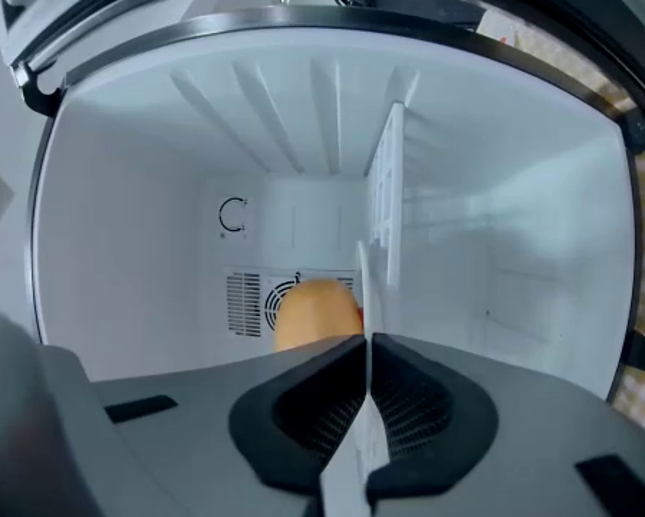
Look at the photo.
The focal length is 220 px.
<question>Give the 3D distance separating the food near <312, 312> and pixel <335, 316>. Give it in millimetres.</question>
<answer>16mm</answer>
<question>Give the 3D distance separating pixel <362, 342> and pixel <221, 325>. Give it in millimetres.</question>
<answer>264mm</answer>
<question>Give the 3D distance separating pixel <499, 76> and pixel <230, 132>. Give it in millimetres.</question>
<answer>190mm</answer>
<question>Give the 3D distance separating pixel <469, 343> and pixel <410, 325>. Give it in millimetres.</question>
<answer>98mm</answer>
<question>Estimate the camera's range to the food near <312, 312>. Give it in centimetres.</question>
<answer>14.6cm</answer>
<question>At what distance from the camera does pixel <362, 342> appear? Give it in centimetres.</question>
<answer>10.8cm</answer>
